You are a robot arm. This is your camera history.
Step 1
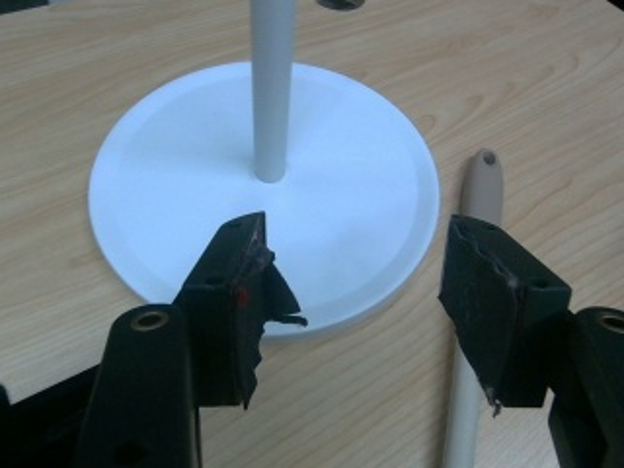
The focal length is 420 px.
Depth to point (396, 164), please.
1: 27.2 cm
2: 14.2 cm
1
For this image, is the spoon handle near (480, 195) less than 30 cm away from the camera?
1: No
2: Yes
2
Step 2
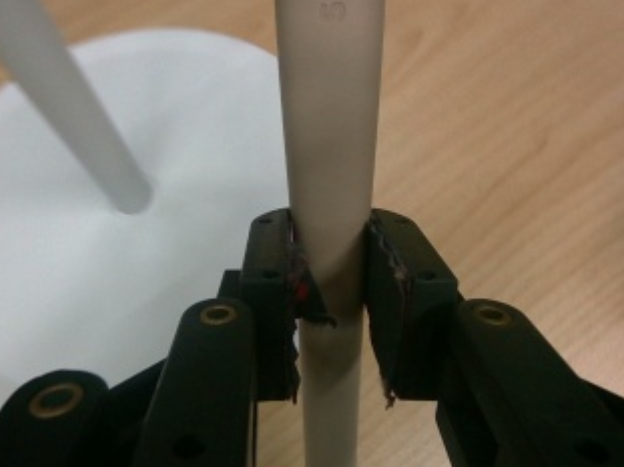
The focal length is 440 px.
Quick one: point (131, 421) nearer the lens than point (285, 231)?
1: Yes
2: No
1
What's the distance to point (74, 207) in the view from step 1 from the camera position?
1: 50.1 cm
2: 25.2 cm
2
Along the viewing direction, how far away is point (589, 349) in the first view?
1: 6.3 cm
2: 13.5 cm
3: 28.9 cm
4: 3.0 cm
1
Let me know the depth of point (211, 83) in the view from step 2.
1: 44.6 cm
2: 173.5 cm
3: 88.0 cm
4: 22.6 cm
4
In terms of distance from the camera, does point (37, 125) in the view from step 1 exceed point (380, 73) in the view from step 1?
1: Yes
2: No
2
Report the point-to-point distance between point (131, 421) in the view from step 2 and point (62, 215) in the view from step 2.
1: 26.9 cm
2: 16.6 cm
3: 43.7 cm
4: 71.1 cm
2
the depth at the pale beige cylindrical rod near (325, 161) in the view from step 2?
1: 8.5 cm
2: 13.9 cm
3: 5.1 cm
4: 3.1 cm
1
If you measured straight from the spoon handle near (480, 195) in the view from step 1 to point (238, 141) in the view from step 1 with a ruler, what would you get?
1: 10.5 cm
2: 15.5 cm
2
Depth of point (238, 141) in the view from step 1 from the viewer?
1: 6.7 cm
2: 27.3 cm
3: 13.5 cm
2
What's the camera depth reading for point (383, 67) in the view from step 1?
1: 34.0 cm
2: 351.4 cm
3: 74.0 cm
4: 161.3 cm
1
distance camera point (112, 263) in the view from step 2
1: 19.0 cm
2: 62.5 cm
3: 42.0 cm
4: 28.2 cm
1
